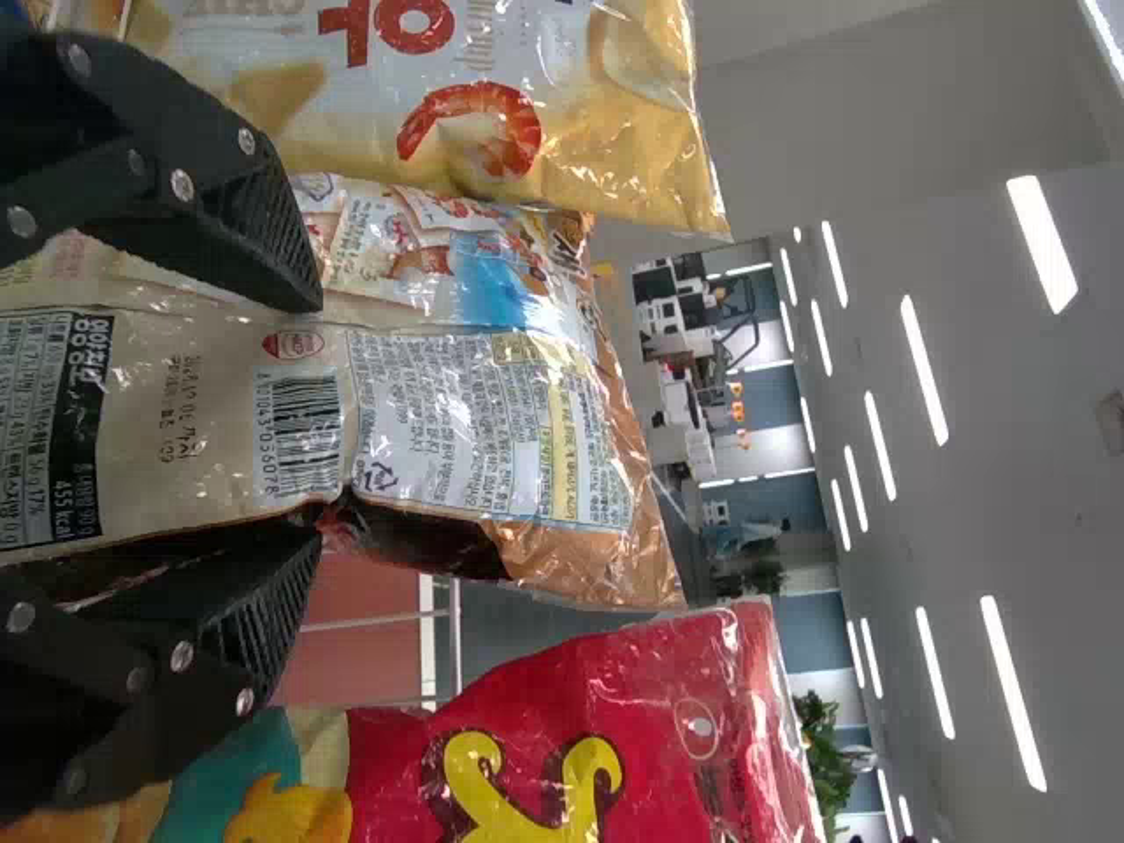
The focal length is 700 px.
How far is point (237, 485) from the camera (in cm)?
15.4
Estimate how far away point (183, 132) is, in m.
0.117
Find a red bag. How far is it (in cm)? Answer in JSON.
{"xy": [650, 733], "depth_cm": 16.9}
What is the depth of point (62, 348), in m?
0.158
